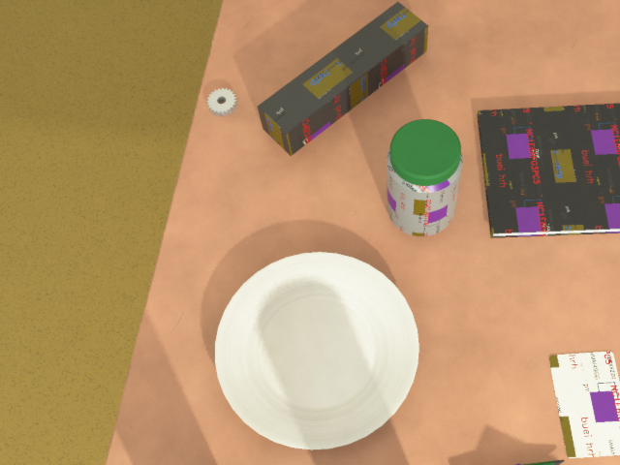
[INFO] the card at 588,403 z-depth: 650 millimetres
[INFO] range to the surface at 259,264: 733 millimetres
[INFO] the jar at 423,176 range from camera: 634 millimetres
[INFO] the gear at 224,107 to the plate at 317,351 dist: 278 millimetres
